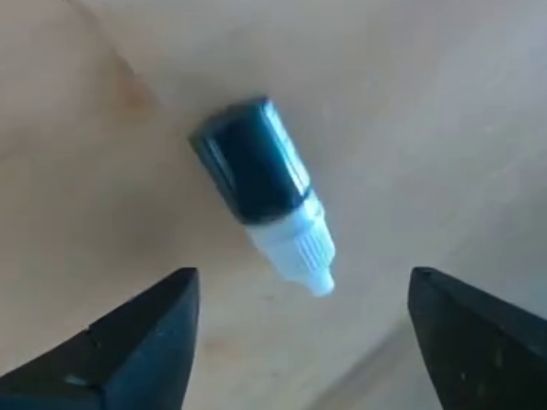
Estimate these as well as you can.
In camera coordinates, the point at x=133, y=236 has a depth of eleven centimetres.
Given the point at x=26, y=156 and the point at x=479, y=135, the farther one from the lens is the point at x=479, y=135.
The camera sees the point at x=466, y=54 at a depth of twelve centimetres.
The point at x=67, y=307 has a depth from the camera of eleven centimetres.
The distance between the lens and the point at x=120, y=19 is ten centimetres.
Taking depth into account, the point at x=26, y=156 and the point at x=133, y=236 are three centimetres apart.
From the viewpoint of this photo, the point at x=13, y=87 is ten centimetres away.
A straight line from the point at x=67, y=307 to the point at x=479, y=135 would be eleven centimetres long.
